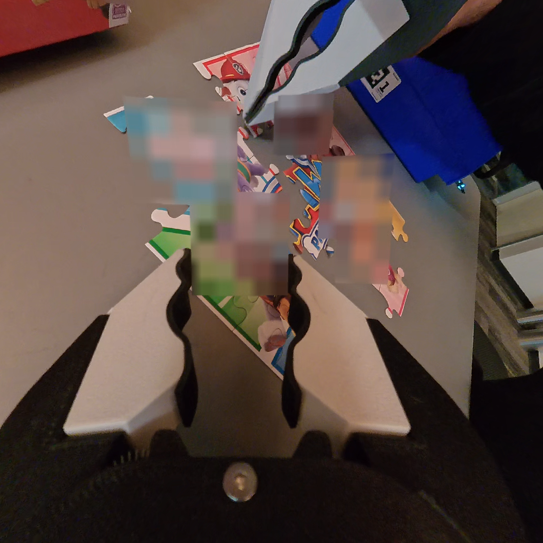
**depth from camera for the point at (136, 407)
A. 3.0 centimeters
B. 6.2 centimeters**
B

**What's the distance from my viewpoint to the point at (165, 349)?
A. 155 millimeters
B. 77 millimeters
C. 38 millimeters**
B

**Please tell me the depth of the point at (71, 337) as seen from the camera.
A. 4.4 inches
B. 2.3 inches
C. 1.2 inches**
A

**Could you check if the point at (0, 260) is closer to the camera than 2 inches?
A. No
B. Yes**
A

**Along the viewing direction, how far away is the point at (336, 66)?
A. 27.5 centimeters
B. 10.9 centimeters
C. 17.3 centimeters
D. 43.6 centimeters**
C

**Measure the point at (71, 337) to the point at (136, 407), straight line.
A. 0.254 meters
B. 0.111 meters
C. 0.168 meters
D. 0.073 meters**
D

